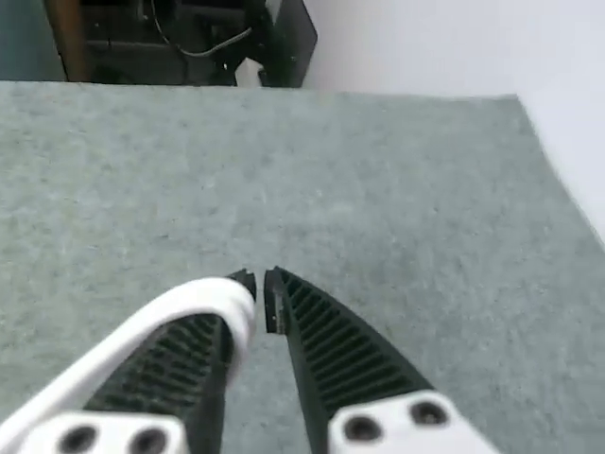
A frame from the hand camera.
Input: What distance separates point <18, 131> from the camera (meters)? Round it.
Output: 0.33m
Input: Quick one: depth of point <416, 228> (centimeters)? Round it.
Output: 37cm
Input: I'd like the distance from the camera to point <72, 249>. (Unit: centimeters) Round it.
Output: 28cm
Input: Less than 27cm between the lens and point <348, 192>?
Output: no
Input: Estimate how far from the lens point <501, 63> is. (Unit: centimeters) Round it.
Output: 51cm
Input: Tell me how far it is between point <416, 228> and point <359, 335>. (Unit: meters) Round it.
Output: 0.28m
